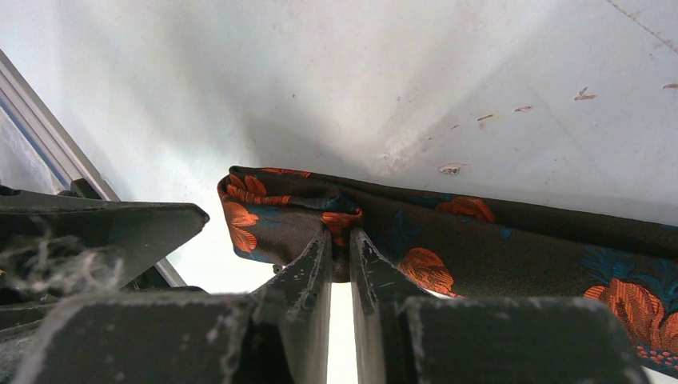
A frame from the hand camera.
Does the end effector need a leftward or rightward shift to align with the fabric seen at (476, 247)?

Right

